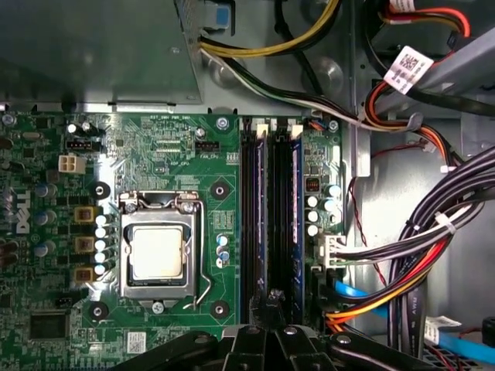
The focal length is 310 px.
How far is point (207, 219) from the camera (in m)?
0.195
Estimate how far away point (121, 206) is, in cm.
18.9
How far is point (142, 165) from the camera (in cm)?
19.4
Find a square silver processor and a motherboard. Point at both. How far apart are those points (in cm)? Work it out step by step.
Square silver processor: at (155, 243), depth ≈ 18.7 cm
Motherboard: at (150, 227), depth ≈ 18.8 cm
Difference across the image ≈ 1.0 cm
Depth difference = 18.8 − 18.7 = 0.1 cm
Straight-line distance = √(difference across the image² + depth difference²) = √(1.0² + 0.1²) = 1.0 cm
